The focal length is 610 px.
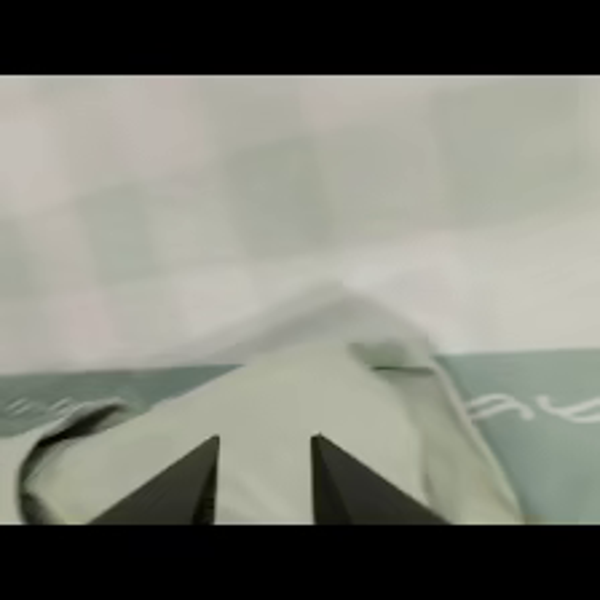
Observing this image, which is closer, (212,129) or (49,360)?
(212,129)

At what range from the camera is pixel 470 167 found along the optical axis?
0.613 feet

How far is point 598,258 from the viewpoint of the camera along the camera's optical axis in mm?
179

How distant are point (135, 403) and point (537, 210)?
19.7 cm

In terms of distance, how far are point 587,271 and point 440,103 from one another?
0.066 metres

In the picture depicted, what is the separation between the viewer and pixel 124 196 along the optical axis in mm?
257

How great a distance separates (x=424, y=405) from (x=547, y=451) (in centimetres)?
4.3

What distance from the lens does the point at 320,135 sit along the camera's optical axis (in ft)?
0.675

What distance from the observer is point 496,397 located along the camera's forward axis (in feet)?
0.685

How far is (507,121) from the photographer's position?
177 mm

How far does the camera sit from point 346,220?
213 millimetres

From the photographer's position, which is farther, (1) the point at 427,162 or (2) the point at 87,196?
(2) the point at 87,196

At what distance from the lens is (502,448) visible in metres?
0.214

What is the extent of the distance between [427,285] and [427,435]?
5.9cm

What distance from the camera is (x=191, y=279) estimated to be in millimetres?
256

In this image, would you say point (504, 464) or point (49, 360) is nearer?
point (504, 464)

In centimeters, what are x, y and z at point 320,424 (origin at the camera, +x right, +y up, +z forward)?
(2.4, -3.7, 24.9)

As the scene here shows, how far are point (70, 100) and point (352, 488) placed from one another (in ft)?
0.640

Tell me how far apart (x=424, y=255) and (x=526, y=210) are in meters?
0.034

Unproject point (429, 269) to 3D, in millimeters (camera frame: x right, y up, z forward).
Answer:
(56, 21, 205)

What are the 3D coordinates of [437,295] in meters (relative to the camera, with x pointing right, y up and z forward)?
(0.060, 0.013, 0.206)
